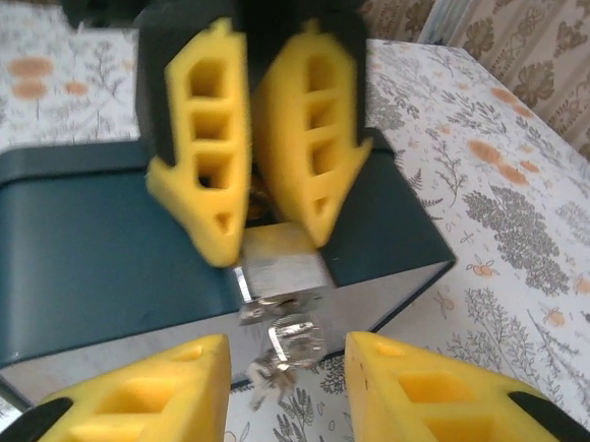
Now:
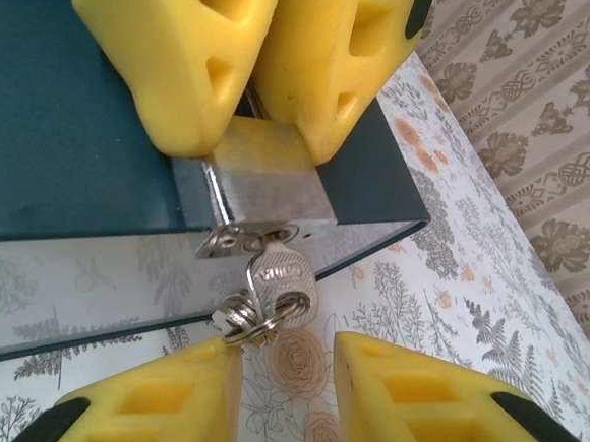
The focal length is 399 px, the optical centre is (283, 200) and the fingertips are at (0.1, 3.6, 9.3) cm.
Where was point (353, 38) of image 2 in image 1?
[315, 163]
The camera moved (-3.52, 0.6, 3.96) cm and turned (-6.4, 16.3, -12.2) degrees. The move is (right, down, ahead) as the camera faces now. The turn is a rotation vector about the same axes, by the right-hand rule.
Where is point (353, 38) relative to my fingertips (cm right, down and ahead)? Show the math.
In image 1: (315, 163)
Lens distortion: small
Corrected for the turn = (315, 163) rotated by (6.4, -16.3, 12.2) degrees = (213, 112)
Parallax in x = 213 − 353 = -140 px
Pixels from centre = 213 − 283 = -70 px
Depth = (focal length × move right − pixels from centre × move ahead) / parallax = (399 × (-3.52) − (-70) × 3.96) / (-140) = (-1404.48 − (-277.2)) / (-140) = -1127.28 / (-140) = 8.1 cm
Right of the camera = (x − centre x) × depth / focal length = (353 − 283) × 8.1 / 399 = 1.4 cm
Down from the camera = (y − centre y) × depth / focal length = (38 − 200) × 8.1 / 399 = -3.3 cm
Offset = (right, down, depth) − fingertips = (1.4, -3.3, 8.1) − (0.1, 3.6, 9.3) = (1.3, -6.9, -1.2) cm
Between the fingers? no
